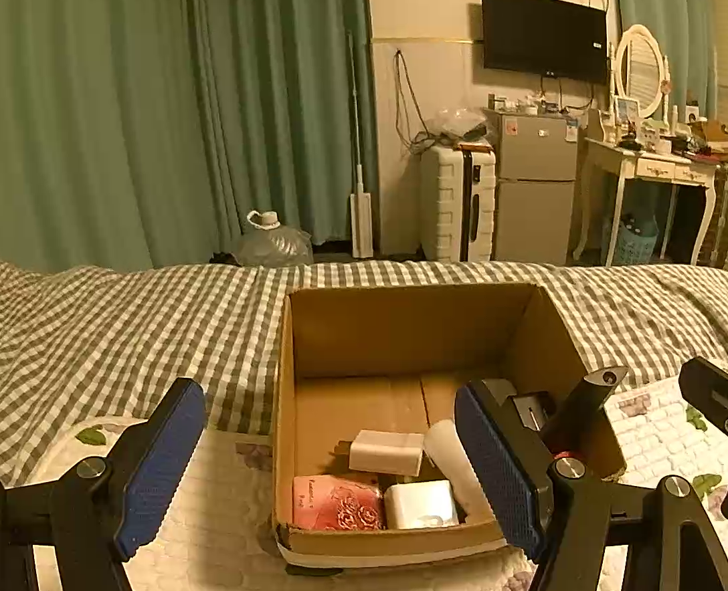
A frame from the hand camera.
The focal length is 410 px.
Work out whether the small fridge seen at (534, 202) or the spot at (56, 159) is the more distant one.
The small fridge seen at (534, 202).

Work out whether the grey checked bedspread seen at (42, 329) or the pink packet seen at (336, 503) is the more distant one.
The grey checked bedspread.

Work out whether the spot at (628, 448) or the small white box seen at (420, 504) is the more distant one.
The spot at (628, 448).

